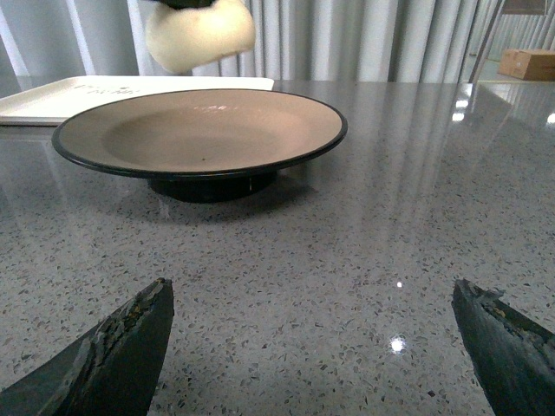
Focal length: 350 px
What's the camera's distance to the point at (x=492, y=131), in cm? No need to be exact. about 41 cm
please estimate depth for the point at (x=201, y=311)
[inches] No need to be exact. about 6 in
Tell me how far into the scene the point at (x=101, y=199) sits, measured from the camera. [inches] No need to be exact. about 10 in
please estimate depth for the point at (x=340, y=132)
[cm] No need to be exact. about 26 cm
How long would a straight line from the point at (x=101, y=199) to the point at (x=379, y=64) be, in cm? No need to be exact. about 59 cm
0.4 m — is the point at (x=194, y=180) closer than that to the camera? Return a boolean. true
